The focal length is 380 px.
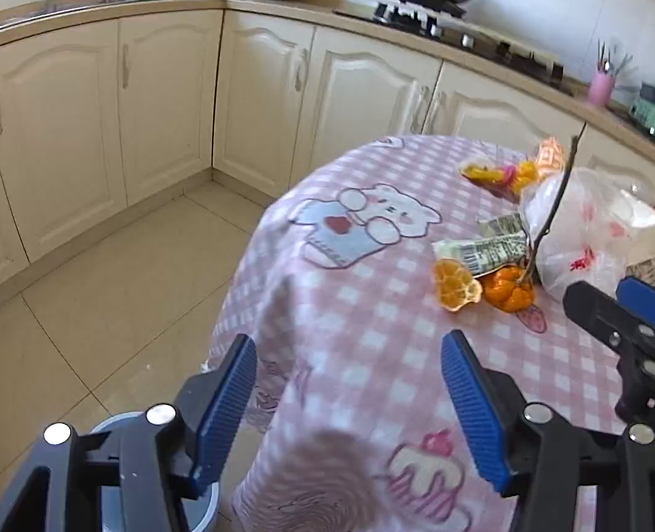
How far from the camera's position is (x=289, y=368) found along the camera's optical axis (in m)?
0.308

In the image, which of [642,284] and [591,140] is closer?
[642,284]

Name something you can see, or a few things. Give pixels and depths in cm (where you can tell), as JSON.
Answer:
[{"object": "peels", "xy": [457, 286], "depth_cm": 23.1}, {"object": "blue bin", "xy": [207, 502]}, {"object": "bag", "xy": [583, 228], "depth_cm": 23.7}]

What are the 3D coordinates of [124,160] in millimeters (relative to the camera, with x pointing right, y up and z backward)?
(-689, 341, -1100)

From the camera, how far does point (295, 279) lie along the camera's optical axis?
23.4cm

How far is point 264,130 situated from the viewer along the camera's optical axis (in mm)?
1277

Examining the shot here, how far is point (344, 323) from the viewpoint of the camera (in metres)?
0.205

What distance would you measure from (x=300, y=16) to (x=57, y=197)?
933mm

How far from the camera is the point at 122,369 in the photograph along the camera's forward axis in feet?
2.835

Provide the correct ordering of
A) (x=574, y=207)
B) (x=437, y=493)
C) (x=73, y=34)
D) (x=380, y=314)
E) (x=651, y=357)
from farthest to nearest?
(x=73, y=34) > (x=574, y=207) > (x=380, y=314) > (x=437, y=493) > (x=651, y=357)

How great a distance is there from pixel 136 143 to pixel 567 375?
1.303 m

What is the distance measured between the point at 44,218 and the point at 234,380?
1.186m

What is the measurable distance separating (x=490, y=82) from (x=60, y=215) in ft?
4.293

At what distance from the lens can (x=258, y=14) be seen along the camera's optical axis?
1036 mm

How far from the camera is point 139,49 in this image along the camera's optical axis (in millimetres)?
903

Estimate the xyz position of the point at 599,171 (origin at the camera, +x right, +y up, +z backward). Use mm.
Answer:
(695, 234, -757)

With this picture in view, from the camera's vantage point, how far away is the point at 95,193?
105.7cm

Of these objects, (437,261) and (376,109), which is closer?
(437,261)
